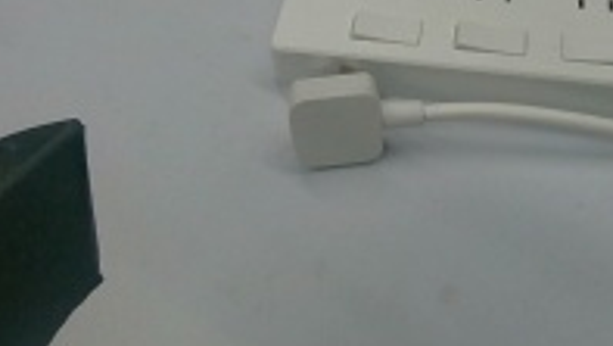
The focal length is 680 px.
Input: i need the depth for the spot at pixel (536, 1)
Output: 27.9 centimeters
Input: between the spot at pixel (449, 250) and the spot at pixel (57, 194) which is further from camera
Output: The spot at pixel (449, 250)
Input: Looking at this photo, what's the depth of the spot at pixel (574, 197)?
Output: 26.1 centimeters
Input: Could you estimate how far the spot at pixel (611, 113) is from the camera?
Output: 26.7 centimeters
